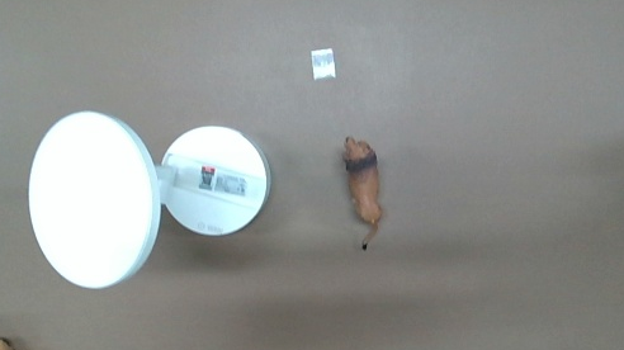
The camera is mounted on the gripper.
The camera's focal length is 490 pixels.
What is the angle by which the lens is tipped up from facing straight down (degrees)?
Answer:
4 degrees
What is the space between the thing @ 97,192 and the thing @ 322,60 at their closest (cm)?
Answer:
10 cm
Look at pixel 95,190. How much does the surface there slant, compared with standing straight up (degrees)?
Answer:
69 degrees
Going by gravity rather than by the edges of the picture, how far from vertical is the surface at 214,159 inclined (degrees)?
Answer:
81 degrees
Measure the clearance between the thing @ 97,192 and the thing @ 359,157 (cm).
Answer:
8 cm
